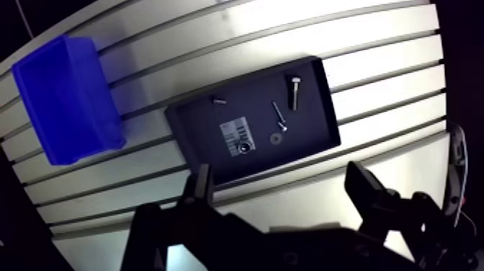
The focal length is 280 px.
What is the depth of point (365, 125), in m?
0.383
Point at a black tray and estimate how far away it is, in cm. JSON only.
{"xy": [197, 117], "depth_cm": 37.1}
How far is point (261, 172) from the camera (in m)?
0.413
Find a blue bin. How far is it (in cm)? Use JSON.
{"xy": [57, 73], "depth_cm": 34.7}
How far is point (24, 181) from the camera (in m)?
0.423
